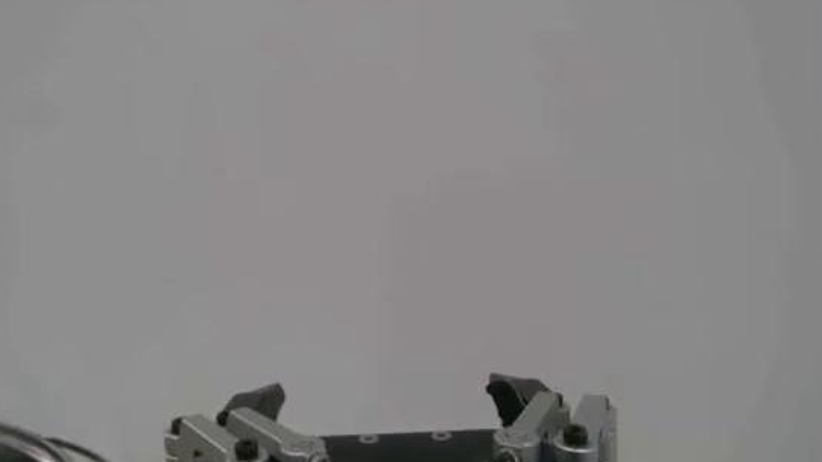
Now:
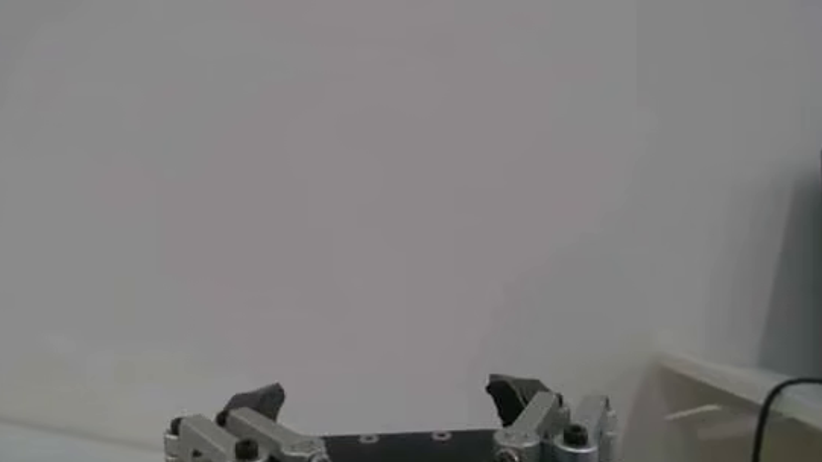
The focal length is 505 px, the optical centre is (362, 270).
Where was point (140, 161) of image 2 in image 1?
[344, 284]
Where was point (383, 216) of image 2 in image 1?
[677, 357]
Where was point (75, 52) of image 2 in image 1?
[274, 165]
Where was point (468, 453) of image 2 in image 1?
on the gripper
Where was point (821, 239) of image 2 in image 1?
out of view
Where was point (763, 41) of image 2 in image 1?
out of view
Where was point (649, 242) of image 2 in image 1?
out of view
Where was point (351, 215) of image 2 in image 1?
[625, 353]
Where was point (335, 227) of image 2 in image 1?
[599, 370]
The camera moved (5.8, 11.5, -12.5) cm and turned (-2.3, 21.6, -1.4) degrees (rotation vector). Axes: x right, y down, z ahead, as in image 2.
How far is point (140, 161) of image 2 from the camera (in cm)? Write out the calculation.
Match in image 1: (344, 284)
Lens distortion: small
Corrected for the turn = (344, 284) rotated by (2.3, -21.6, 1.4) degrees = (141, 261)
Disparity in y = 261 - 161 = 100 px
Pixels from centre = 261 - 270 = -9 px
Depth = (focal length * move down - pixels from centre * move ahead) / disparity = (505 * 11.5 - (-9) * (-12.5)) / 100 = (5807.5 - 112.5) / 100 = 5695 / 100 = 57.0 cm
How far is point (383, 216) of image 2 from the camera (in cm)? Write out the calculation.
Match in image 1: (677, 357)
Lens distortion: small
Corrected for the turn = (677, 357) rotated by (2.3, -21.6, 1.4) degrees = (452, 330)
Disparity in y = 330 - 216 = 114 px
Pixels from centre = 330 - 270 = 60 px
Depth = (focal length * move down - pixels from centre * move ahead) / disparity = (505 * 11.5 - 60 * (-12.5)) / 114 = (5807.5 - (-750)) / 114 = 6557.5 / 114 = 57.5 cm
